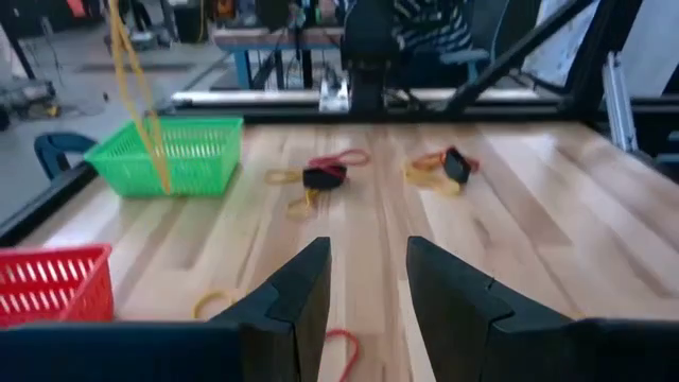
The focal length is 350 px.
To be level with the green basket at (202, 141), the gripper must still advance 14.4 inches.
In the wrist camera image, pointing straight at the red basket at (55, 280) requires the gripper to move down.
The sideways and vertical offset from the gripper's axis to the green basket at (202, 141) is 7.9 inches to the left and 1.5 inches down.
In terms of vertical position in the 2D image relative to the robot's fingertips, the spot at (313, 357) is further down.
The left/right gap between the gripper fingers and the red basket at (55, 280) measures 8.8 inches to the left.
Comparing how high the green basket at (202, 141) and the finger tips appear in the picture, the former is higher.
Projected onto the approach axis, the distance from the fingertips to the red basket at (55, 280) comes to 4.6 inches.
